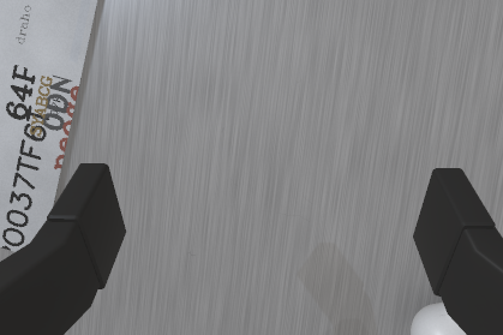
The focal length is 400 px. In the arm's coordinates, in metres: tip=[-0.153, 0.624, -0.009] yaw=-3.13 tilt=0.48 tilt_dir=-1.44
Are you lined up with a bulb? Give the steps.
Bulb: pixel (436, 325)
Going straight down, the gripper lands at: (279, 149)
Error right in the image ≈ 0.066 m
Error up in the image ≈ -0.067 m
Image right, in the arm's axes = (cos(yaw), sin(yaw)) = (cos(-3.13), sin(-3.13)) = (-1.000, -0.012)
Image up, in the arm's axes = (-sin(yaw), cos(yaw)) = (0.012, -1.000)
Move = error right × image right + error up × image up = 0.066 × (-1.000, -0.012) + (-0.067) × (0.012, -1.000) = (-0.067, 0.066) m
New position = tip + move = (-0.153, 0.624) + (-0.067, 0.066) = (-0.220, 0.690) m
Distance to move = √((-0.067)² + 0.066²) = 0.094 m
Lined up (within 0.02 m)? 0.094 ≥ 0.02, so no
